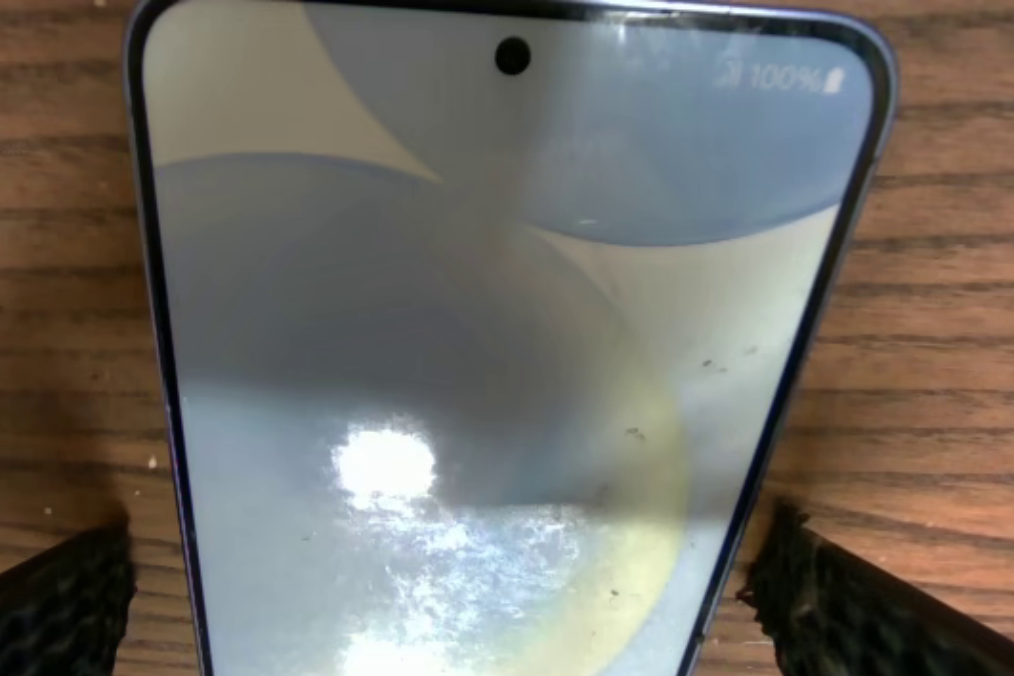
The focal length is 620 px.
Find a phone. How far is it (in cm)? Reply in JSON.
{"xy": [503, 203], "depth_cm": 6.5}
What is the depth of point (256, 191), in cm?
6.5
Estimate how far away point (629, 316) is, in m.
0.070
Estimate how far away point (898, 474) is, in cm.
9.0
